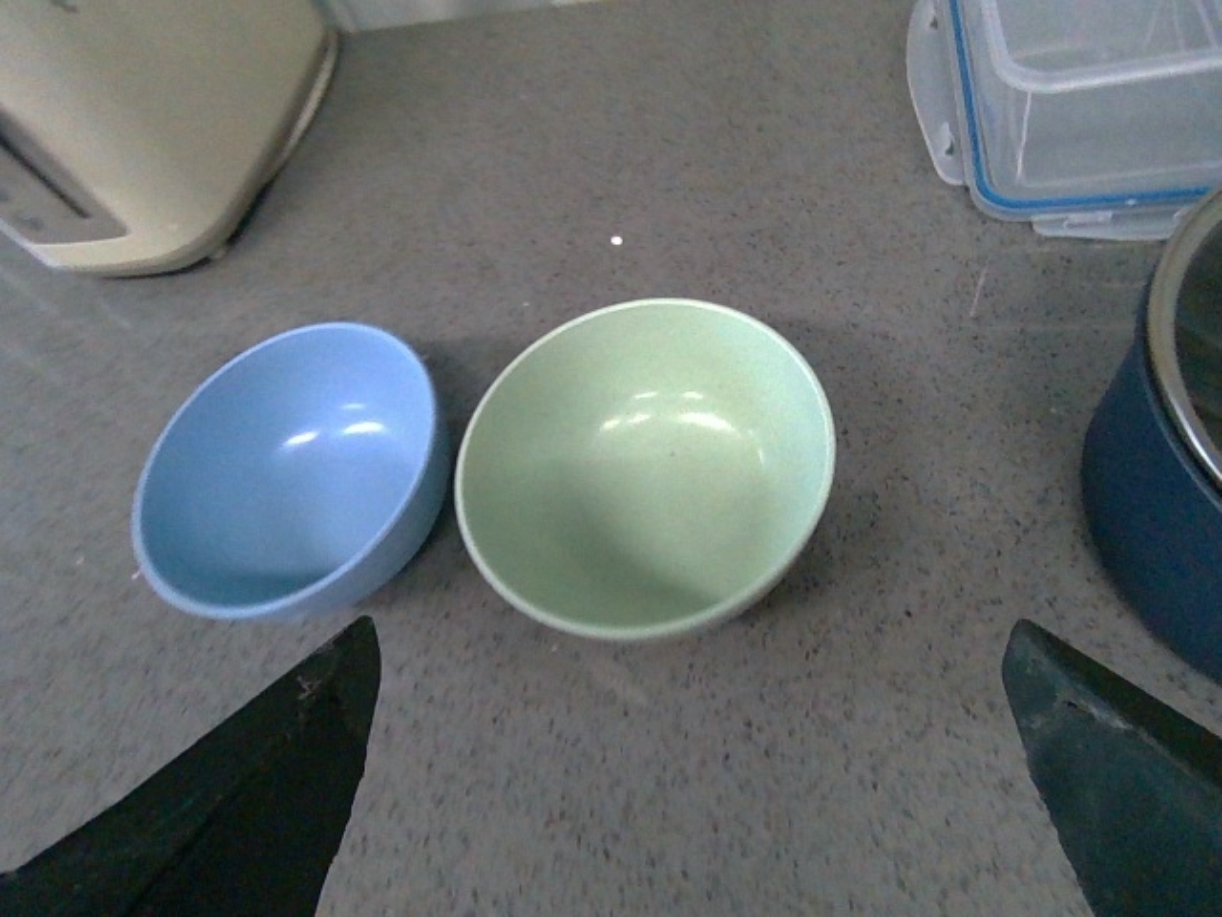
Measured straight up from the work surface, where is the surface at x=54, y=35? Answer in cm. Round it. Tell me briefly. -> Its height is 14 cm.
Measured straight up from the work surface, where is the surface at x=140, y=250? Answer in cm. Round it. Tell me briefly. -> Its height is 3 cm.
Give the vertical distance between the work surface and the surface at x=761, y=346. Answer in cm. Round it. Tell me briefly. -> Its height is 5 cm.
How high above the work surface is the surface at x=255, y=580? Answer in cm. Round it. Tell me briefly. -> Its height is 2 cm.
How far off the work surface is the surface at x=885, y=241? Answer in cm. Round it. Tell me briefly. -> Its height is 0 cm.
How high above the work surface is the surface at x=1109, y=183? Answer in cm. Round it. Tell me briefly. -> It's 2 cm up.
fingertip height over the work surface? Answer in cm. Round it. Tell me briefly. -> The drop is 17 cm.
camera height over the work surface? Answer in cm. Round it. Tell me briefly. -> The camera is at 27 cm.
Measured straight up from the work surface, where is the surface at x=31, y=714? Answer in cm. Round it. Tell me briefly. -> Its height is 0 cm.
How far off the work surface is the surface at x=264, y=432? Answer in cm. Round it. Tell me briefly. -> Its height is 3 cm.
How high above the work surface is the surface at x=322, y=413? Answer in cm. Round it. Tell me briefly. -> Its height is 2 cm.
